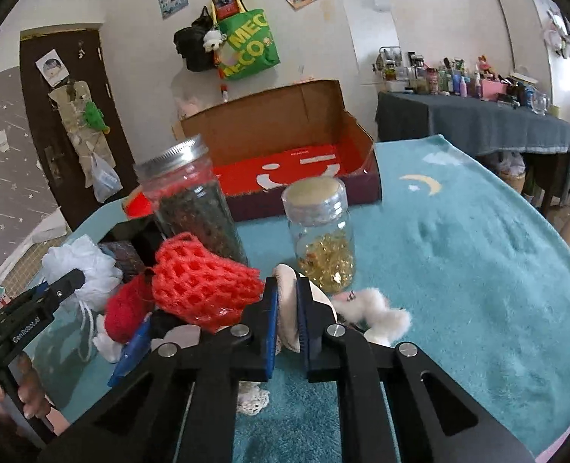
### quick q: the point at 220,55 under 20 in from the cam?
No

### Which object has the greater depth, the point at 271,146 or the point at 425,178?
My answer is the point at 271,146.

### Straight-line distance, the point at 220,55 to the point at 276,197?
Close to 46.6 in.

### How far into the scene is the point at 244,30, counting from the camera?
33.4 in or so.

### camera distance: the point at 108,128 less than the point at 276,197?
No

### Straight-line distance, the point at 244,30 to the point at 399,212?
approx 48.3 in

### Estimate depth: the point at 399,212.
It's 9.1 in away.

